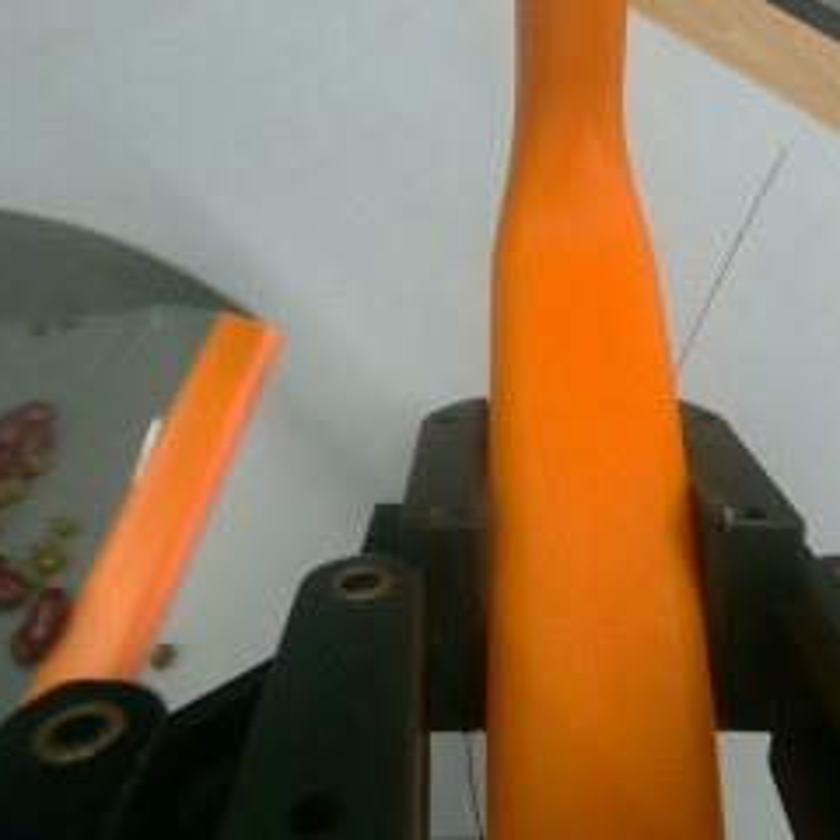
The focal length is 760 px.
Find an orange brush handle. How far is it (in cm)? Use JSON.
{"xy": [600, 726], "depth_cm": 7.1}
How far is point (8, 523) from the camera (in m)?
0.18
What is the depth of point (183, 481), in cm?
18.6
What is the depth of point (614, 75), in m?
0.12
